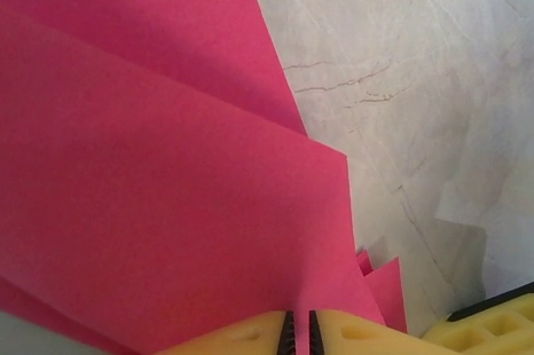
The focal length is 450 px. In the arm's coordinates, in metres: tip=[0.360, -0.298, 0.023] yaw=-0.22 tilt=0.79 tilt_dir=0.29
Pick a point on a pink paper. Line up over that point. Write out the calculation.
Pink paper: pixel (166, 217)
Going straight down, the gripper lands at: (299, 331)
Gap right in the image ≈ -0.028 m
Gap up in the image ≈ 0.029 m
Image right, in the arm's axes = (cos(yaw), sin(yaw)) = (cos(-0.22), sin(-0.22)) = (0.976, -0.218)
Image up, in the arm's axes = (-sin(yaw), cos(yaw)) = (0.218, 0.976)
Move = gap right * image right + gap up * image up = -0.028 * (0.976, -0.218) + 0.029 * (0.218, 0.976) = (-0.021, 0.034) m
Target = tip + move = (0.360, -0.298) + (-0.021, 0.034) = (0.339, -0.264) m
Distance to move = sqrt((-0.021)^2 + 0.034^2) = 0.040 m
Lined up before moving (within 0.02 m)? 0.040 >= 0.02, so no
